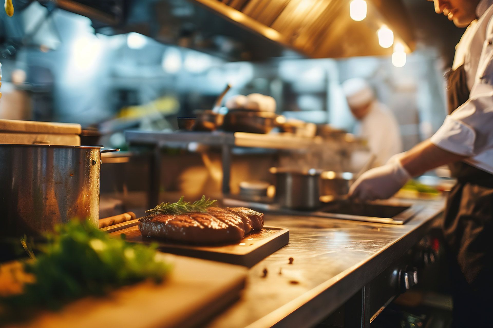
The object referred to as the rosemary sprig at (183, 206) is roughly 13.3cm long.
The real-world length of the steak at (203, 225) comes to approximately 20.7cm.
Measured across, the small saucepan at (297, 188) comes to 14.7cm.
